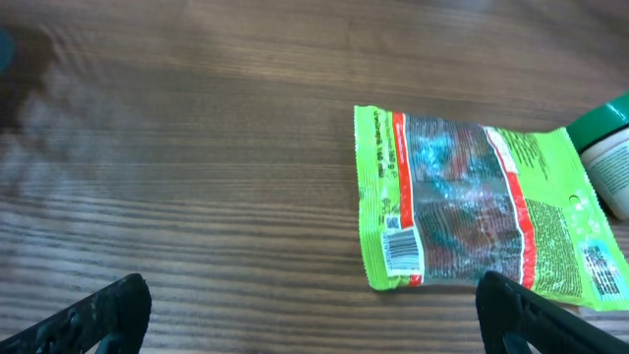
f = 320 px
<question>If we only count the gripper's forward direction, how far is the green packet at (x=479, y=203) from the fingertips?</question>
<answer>11.2 cm</answer>
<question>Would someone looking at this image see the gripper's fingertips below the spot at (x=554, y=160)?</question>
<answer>yes</answer>
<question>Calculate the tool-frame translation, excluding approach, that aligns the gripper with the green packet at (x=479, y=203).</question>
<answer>right by 10.9 cm, down by 3.6 cm</answer>
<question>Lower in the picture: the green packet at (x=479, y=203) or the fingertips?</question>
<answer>the fingertips</answer>
